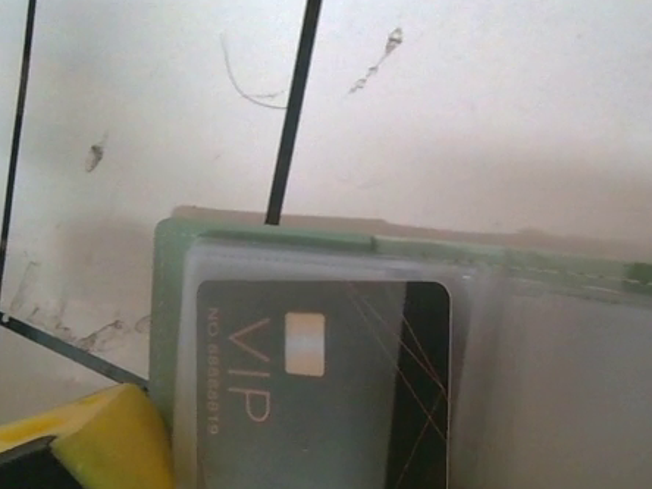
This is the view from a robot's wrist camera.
the pale chip at column 306, row 345 range from camera	102 mm
camera-to-glossy dark grey credit card at column 307, row 408 distance	102 mm
the pale chip at column 306, row 345 measured length	11 mm
